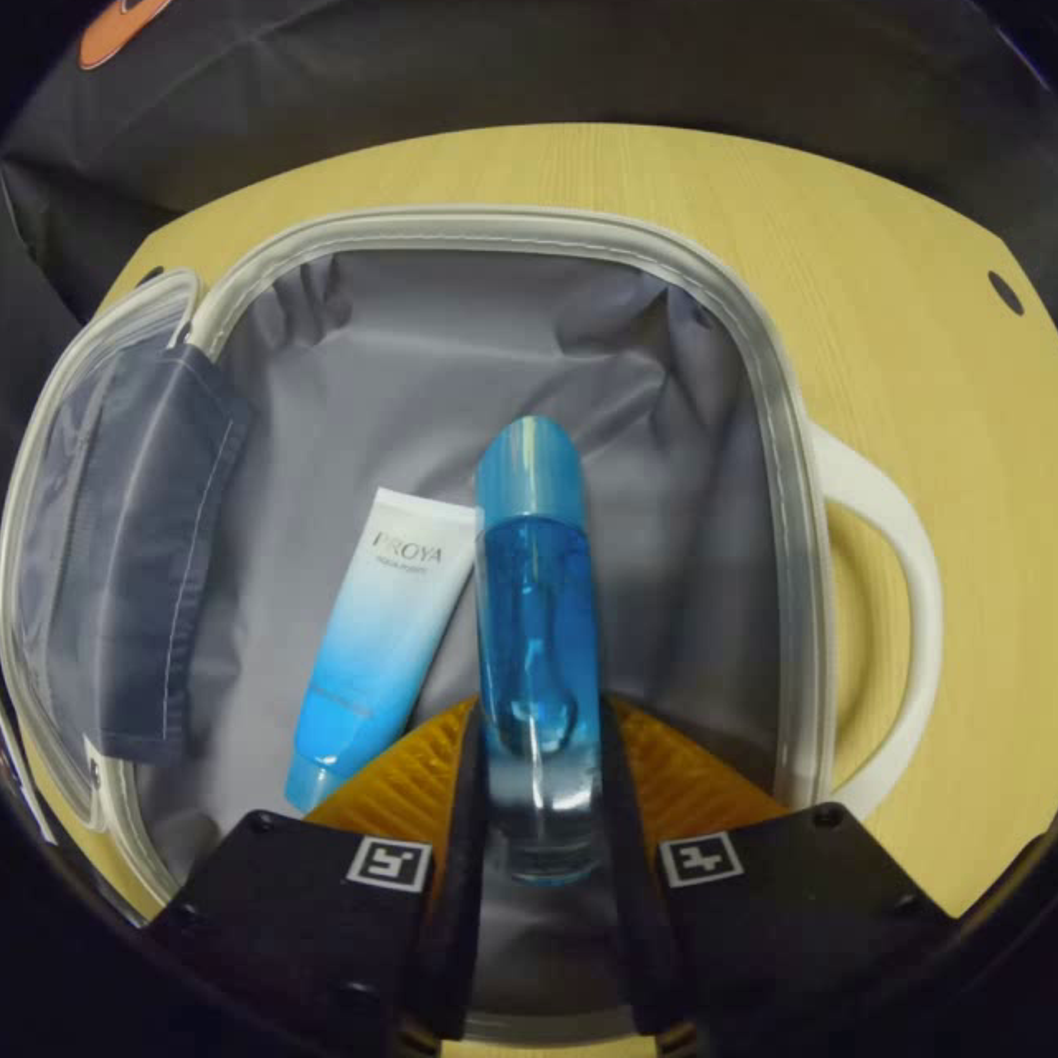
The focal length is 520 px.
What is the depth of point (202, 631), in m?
0.16
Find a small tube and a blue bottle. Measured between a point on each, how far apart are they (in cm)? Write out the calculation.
Small tube: pixel (410, 565), depth ≈ 16.6 cm
Blue bottle: pixel (533, 543), depth ≈ 15.3 cm
Difference across the image ≈ 4.3 cm
Depth difference = 16.6 - 15.3 = 1.3 cm
Straight-line distance = √(difference across the image² + depth difference²) = √(4.3² + 1.3²) = 4.5 cm
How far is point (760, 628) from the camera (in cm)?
12.3
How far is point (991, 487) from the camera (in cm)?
19.2
